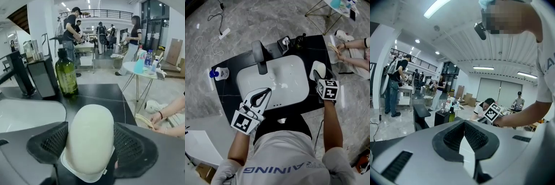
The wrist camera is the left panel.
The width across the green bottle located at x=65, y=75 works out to 0.057 m.
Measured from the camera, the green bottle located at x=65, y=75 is 0.211 m away.
